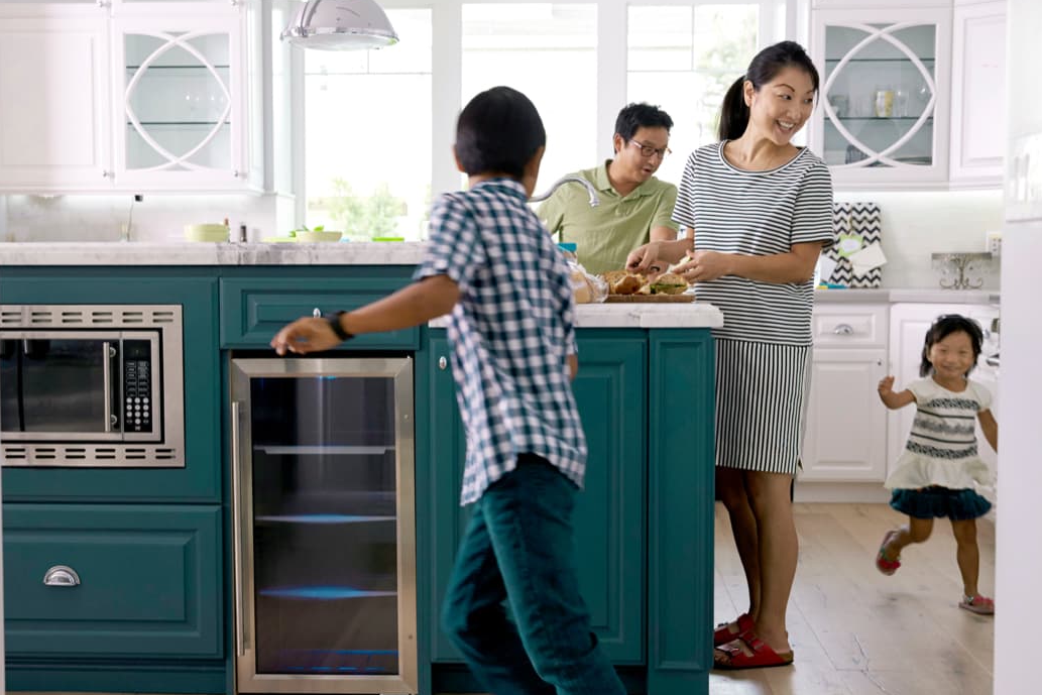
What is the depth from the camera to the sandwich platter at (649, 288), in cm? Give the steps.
Edge pixels: (607, 286), (690, 286)
Physical size parallel to the image plane ≈ 19.6 cm
Size in pixels = 690 - 607 = 83 px
Focal length ≈ 1240 px
Depth = focal length · physical size / size in pixels = 1240 · 19.6 / 83 = 292.8 cm
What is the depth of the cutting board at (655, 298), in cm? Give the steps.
Edge pixels: (607, 297), (694, 297)
Physical size parallel to the image plane ≈ 20.2 cm
Size in pixels = 694 - 607 = 87 px
Depth = focal length · physical size / size in pixels = 1240 · 20.2 / 87 = 287.9 cm
